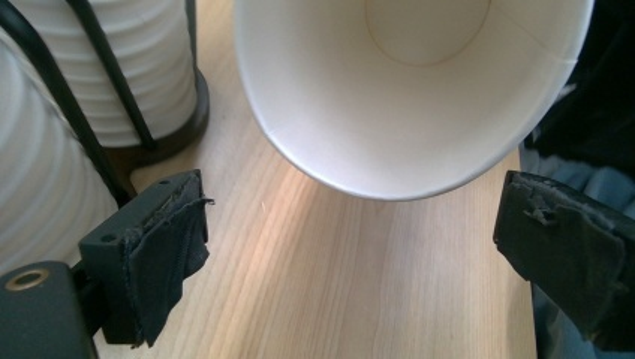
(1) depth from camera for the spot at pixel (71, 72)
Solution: 14.8 cm
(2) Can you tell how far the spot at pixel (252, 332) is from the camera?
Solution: 18.2 cm
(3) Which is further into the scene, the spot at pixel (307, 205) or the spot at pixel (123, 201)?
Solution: the spot at pixel (307, 205)
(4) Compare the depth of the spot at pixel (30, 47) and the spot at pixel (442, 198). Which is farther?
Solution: the spot at pixel (442, 198)
